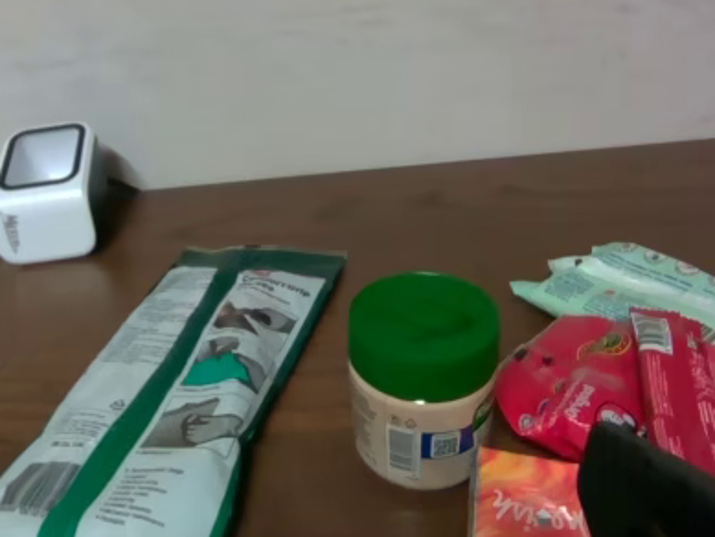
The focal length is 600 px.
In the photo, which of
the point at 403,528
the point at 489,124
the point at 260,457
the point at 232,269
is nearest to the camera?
the point at 403,528

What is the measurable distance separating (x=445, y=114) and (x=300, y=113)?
0.143 meters

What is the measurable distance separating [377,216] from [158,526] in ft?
1.120

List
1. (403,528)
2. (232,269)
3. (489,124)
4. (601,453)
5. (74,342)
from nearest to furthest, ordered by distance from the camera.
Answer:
(601,453) → (403,528) → (74,342) → (232,269) → (489,124)

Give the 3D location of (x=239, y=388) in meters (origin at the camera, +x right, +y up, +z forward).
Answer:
(-0.063, -0.064, 0.315)

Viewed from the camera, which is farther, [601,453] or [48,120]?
[48,120]

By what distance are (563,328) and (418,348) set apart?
0.446 ft

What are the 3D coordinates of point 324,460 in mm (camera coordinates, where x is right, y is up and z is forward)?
(-18, -97, 303)

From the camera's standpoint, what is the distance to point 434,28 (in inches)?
22.01

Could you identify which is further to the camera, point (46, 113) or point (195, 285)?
point (46, 113)

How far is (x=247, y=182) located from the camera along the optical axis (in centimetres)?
61.0

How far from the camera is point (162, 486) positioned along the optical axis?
0.855 ft

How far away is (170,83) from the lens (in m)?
0.559

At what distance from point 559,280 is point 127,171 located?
43.4cm

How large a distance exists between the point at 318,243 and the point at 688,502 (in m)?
0.427

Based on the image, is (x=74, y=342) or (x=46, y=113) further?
(x=46, y=113)

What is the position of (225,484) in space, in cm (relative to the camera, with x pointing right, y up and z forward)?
(-6.1, -9.9, 26.7)

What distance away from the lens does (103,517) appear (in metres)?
0.250

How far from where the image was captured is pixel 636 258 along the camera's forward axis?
1.308ft

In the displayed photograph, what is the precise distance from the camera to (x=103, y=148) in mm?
587

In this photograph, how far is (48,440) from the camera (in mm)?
301

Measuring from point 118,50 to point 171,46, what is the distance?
5.2cm

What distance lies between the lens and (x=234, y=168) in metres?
0.613
